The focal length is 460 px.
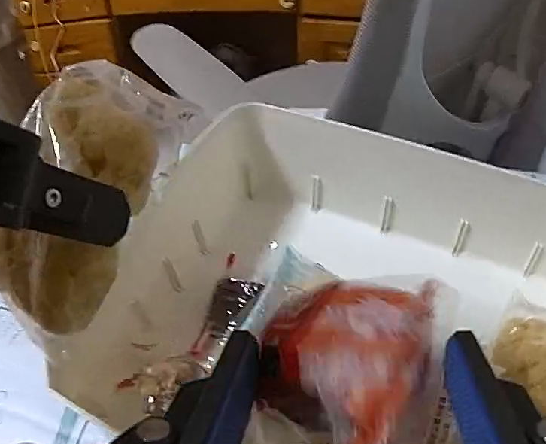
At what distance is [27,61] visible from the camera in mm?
1215

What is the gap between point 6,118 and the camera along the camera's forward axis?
1257 millimetres

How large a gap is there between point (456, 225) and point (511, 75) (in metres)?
0.314

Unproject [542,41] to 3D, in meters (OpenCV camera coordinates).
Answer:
(0.388, -0.271, 0.558)

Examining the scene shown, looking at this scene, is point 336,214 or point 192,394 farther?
point 336,214

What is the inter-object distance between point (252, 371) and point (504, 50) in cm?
65.0

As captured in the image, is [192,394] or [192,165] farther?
[192,165]

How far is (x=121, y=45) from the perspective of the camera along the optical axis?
113.1 cm

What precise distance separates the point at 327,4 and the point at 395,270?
0.796 m

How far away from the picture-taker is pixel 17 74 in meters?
1.238

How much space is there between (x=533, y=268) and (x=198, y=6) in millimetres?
956

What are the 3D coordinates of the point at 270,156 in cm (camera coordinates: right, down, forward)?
(-0.3, -5.1, 35.8)

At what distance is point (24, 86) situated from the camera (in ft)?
4.181

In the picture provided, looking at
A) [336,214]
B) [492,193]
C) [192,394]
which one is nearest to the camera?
[192,394]

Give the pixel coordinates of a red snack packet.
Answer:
[357, 358]

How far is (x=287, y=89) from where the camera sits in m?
0.890

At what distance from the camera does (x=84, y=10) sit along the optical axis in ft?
3.417

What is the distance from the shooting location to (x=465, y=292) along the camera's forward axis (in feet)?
1.030
